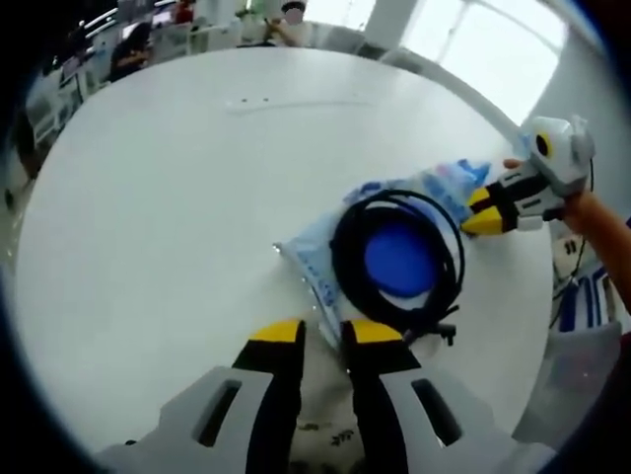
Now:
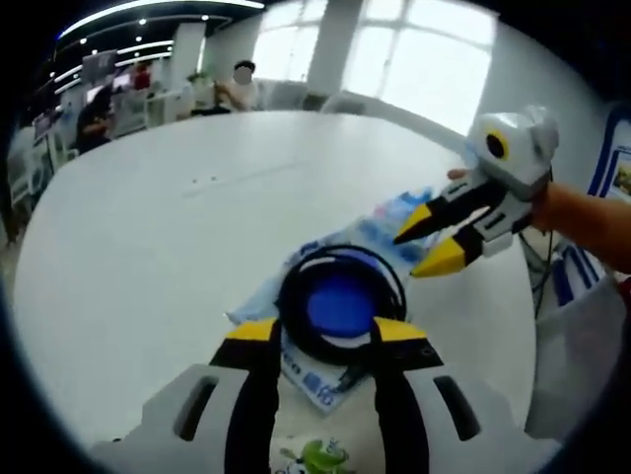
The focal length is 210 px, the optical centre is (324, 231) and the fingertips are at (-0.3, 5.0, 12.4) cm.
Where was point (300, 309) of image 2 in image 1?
[358, 255]
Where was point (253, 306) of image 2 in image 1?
[307, 241]
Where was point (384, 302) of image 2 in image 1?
[440, 266]
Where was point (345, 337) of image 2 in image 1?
[400, 296]
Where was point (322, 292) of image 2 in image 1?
[383, 240]
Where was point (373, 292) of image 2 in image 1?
[432, 251]
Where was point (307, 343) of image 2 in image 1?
[363, 295]
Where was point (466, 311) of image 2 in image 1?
[497, 290]
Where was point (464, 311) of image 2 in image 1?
[495, 289]
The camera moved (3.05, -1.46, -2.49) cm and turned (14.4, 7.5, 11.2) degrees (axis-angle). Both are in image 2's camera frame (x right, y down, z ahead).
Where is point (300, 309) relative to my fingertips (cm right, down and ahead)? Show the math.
Same point in image 1: (358, 255)
Lens distortion: small
With the camera's turn undone = (358, 255) rotated by (-14.4, -7.5, -11.2) degrees = (341, 305)
Parallax in x = 341 - 300 = 41 px
Pixels from centre = 341 - 324 = 17 px
Depth = (focal length * move right - pixels from centre * move ahead) / parallax = (210 * 3.05 - 17 * (-2.49)) / 41 = (640.5 - (-42.33)) / 41 = 682.83 / 41 = 16.7 cm
Right of the camera: about -2.0 cm
Down from the camera: about 6.4 cm
From the fingertips = (right, down, depth) - fingertips = (-2.0, 6.4, 16.7) - (-0.3, 5.0, 12.4) = (-1.7, 1.4, 4.3) cm
Would closing now pinch that exact spot? no
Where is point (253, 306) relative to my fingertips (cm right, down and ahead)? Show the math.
Same point in image 1: (307, 241)
Lens distortion: too large to triangulate
Estimated depth: about 15.5 cm
Right of the camera: about -5.7 cm
Down from the camera: about 6.0 cm
From the fingertips = (right, down, depth) - fingertips = (-5.7, 6.0, 15.5) - (-0.3, 5.0, 12.4) = (-5.4, 1.0, 3.1) cm
Would closing now pinch that exact spot? no
